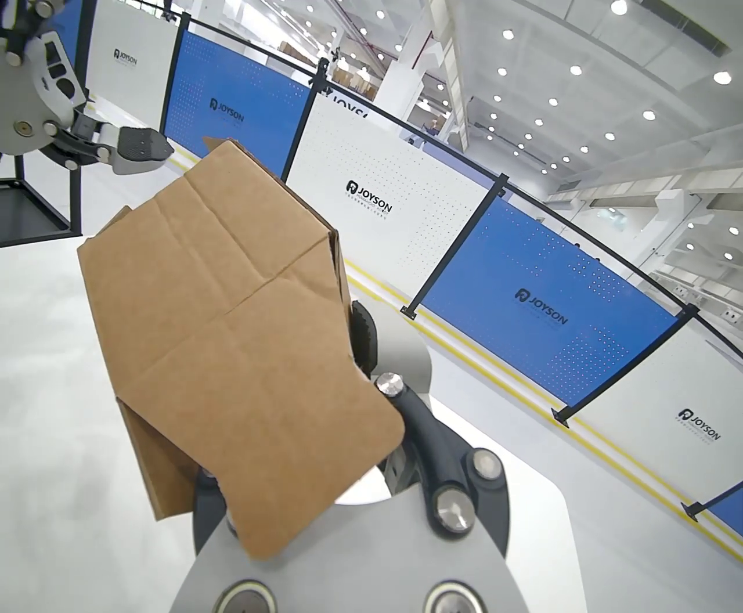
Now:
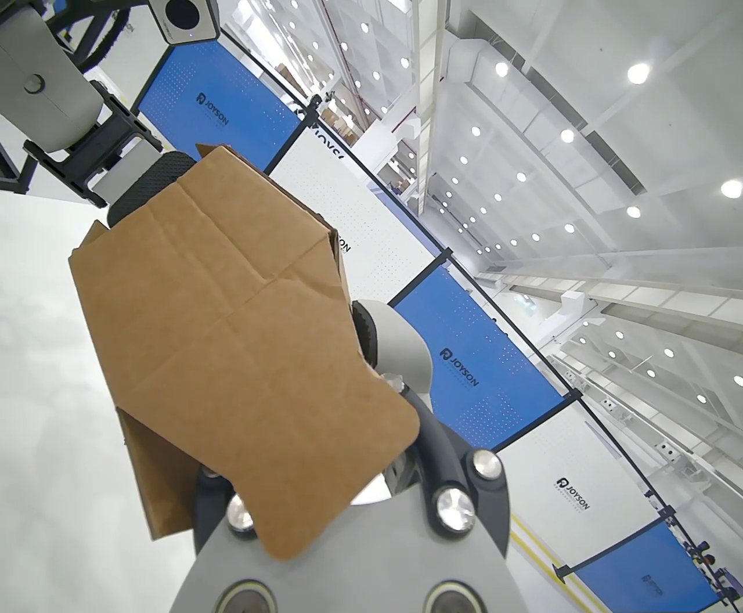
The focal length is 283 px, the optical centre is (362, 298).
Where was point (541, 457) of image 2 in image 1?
[657, 387]
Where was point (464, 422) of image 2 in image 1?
[558, 364]
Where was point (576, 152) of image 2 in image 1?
[634, 24]
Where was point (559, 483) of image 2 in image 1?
[682, 415]
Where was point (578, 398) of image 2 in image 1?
[694, 315]
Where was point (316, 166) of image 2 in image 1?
[340, 132]
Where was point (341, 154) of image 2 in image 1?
[365, 112]
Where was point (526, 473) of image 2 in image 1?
[641, 407]
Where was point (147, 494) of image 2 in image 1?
on the gripper
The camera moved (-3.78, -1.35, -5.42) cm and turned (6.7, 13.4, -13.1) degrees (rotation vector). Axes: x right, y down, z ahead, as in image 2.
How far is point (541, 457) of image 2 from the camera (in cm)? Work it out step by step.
Match in image 1: (657, 387)
Lens distortion: too large to triangulate
Depth: about 211.1 cm
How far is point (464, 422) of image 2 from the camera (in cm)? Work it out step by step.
Match in image 1: (558, 364)
Lens distortion: too large to triangulate
Depth: about 225.8 cm
